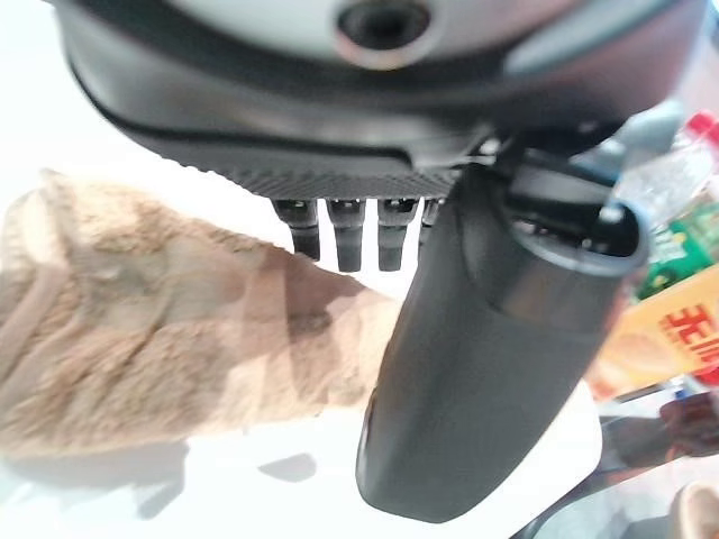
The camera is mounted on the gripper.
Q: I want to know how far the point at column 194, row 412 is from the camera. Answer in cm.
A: Approx. 13.3 centimetres
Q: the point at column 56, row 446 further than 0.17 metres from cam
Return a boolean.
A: False
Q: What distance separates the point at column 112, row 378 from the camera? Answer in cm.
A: Approx. 11.9 centimetres
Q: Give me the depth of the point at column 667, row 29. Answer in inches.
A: Approx. 1.6 inches
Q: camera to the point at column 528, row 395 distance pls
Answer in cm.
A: Approx. 6.9 centimetres
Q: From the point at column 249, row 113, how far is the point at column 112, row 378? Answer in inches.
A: Approx. 4.5 inches
